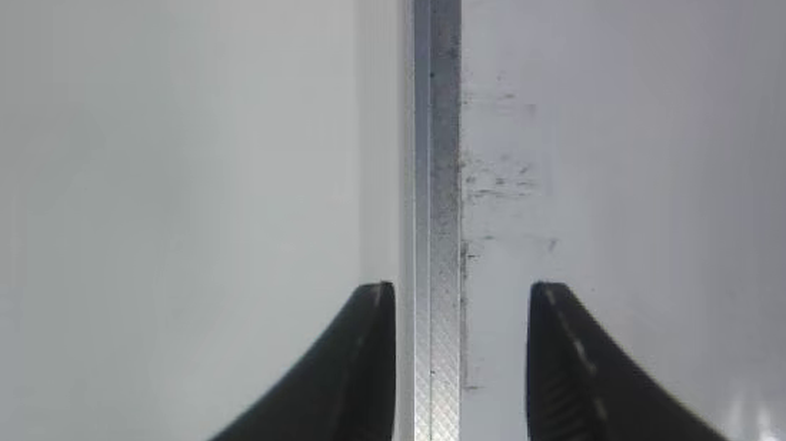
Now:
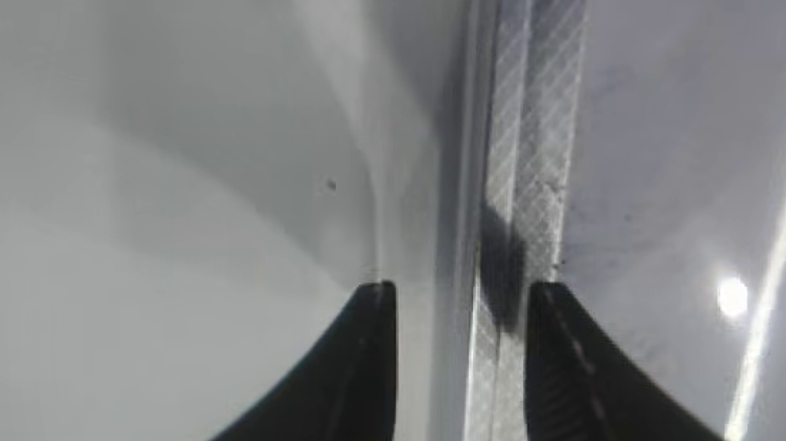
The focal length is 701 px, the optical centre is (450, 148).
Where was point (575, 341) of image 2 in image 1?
on the gripper
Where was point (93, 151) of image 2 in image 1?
[203, 34]
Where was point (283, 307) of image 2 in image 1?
[305, 145]
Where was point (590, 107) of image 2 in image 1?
[487, 18]
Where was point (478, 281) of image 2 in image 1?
[425, 130]
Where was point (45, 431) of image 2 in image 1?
[157, 218]
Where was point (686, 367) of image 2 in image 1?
[575, 211]
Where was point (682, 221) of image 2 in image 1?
[556, 99]
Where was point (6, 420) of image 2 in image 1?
[135, 207]
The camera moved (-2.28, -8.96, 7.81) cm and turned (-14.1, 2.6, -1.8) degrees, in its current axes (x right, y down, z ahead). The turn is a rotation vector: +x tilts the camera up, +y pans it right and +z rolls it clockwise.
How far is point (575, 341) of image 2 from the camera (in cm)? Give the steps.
Same point in image 1: it moves with the camera, so can't triangulate
Depth by eye ≈ 9.5 cm
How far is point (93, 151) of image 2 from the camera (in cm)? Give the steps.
Same point in image 1: (203, 34)
Lens distortion: small
With the camera's turn undone = (203, 34) rotated by (14.1, -2.6, 1.8) degrees = (153, -168)
Shift in y = -168 - 151 = -319 px
Pixels from centre = -168 - 148 = -316 px
Depth = (focal length × move down - pixels from centre × move ahead) / shift = (701 × (-8.96) - (-316) × 7.81) / (-319) = (-6280.96 - (-2467.96)) / (-319) = -3813 / (-319) = 12.0 cm
